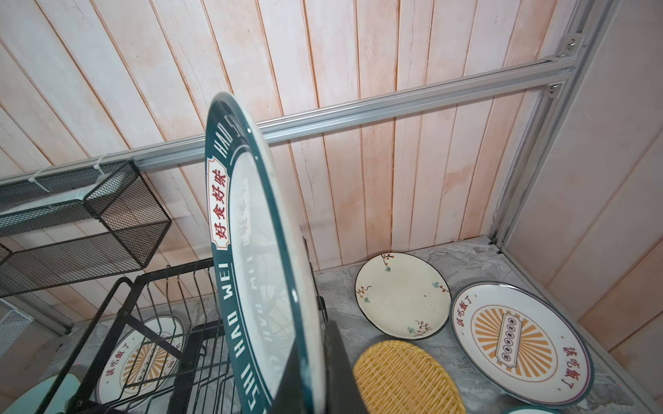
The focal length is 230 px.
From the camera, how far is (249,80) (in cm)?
38.4

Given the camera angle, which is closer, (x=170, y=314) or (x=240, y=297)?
(x=240, y=297)

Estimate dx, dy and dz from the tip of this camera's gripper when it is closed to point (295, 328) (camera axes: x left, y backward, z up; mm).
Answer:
(4, 32, 19)

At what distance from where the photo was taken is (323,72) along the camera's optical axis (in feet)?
1.271

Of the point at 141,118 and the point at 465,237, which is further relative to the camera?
the point at 465,237

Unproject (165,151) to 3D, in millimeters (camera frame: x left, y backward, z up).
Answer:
(248, -386, 80)

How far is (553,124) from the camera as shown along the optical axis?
1.405ft

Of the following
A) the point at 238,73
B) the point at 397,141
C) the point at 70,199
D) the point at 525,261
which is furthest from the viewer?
the point at 525,261

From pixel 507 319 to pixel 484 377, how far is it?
12.3cm

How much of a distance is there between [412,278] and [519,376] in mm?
222

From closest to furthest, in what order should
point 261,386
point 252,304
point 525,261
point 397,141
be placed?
1. point 261,386
2. point 252,304
3. point 397,141
4. point 525,261

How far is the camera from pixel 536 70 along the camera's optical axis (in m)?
0.372

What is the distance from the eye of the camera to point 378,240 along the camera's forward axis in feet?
1.989

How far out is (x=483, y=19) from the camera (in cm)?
36.3

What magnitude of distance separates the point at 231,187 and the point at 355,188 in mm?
374

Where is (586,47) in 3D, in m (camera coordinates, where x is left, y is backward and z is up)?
(-0.420, -0.360, 0.226)

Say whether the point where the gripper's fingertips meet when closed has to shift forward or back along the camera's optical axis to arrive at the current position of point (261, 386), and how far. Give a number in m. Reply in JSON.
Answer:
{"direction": "forward", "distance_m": 0.062}

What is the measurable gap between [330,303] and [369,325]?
0.097 meters

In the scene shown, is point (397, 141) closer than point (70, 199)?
No

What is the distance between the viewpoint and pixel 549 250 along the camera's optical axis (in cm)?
50.4

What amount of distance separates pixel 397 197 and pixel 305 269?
51.6 cm

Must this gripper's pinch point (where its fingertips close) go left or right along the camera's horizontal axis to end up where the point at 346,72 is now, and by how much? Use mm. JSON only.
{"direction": "right", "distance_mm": 54}

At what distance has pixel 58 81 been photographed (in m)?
0.356

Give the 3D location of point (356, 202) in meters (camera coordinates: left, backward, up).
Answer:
(-0.096, -0.538, 0.001)

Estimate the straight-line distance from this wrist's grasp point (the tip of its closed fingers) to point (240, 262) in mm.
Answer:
113

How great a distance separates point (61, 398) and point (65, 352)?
0.139m

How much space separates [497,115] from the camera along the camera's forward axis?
454mm
